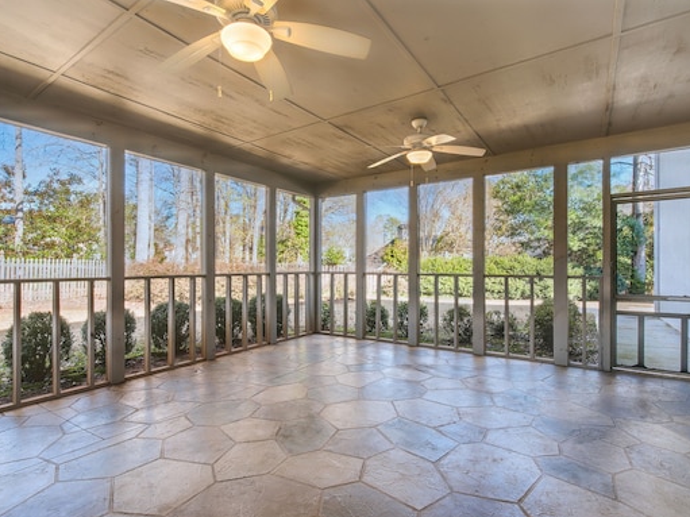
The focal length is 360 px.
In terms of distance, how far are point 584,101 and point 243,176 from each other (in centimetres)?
429

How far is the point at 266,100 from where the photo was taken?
11.4ft

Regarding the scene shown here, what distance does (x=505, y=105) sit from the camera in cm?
366

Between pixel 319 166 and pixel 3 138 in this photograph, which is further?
pixel 319 166

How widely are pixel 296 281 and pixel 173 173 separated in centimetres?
279

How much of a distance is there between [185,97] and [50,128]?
1404 mm

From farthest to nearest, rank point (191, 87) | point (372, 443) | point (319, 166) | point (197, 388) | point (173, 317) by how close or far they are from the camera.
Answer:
point (319, 166) > point (173, 317) > point (197, 388) > point (191, 87) > point (372, 443)

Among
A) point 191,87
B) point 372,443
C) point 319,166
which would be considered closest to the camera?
point 372,443

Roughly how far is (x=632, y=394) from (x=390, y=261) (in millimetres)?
3586

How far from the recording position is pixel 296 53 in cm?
270

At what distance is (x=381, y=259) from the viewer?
6.45m

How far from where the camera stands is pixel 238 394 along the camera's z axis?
141 inches

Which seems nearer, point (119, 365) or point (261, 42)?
point (261, 42)

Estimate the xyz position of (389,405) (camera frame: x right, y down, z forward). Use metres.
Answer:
(0.40, 1.36, 3.36)

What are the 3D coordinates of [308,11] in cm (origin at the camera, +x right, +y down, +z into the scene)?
(-23, -153, 228)

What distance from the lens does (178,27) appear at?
2.38 m

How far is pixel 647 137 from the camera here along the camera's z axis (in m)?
4.39

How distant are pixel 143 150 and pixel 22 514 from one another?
3.62m

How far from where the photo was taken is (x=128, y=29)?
238 cm

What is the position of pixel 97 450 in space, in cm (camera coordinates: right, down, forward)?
(-173, 134, 245)

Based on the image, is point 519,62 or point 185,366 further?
point 185,366

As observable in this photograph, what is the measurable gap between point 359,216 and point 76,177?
4.17 meters

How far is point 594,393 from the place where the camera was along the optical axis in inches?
149
